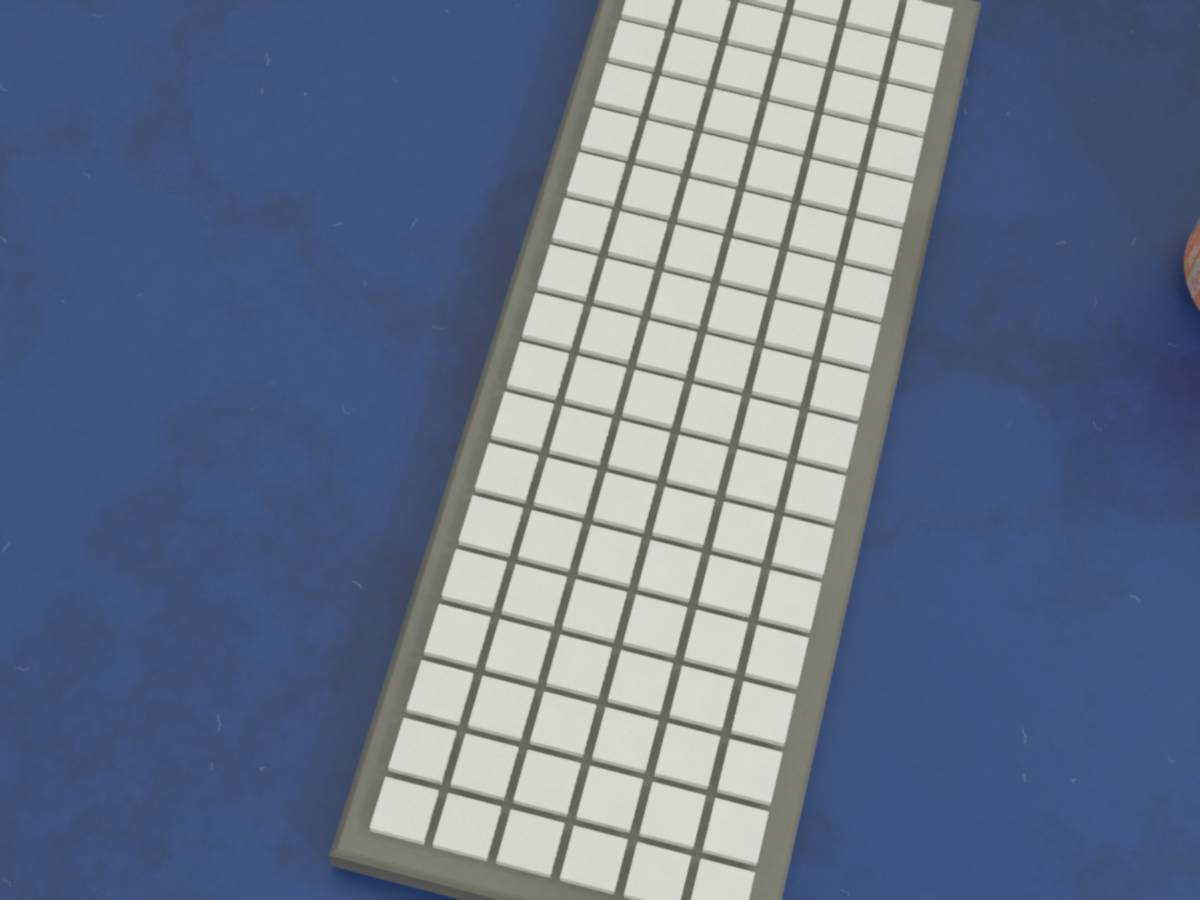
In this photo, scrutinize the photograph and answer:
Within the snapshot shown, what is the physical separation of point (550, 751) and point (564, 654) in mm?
30

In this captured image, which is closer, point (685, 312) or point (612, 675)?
point (612, 675)

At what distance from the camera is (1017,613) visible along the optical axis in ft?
2.473

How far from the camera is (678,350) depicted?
0.771 meters

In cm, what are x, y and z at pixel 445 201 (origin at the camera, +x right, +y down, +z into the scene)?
(-5.2, -8.4, 81.2)

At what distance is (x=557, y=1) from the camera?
853 mm

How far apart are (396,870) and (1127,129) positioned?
36.9cm

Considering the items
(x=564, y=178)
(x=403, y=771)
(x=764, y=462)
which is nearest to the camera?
(x=403, y=771)

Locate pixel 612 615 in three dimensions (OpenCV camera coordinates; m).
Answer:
(0.004, 0.050, 0.728)

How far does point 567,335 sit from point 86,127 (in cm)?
18.6

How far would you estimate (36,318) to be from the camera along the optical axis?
784 millimetres

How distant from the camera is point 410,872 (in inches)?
27.25

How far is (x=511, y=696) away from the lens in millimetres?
714

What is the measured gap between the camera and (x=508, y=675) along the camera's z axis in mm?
719

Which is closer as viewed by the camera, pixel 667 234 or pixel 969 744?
pixel 969 744

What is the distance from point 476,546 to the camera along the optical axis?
0.737 meters

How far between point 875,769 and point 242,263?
10.50 inches

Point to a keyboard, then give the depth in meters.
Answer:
(667,461), 0.756 meters
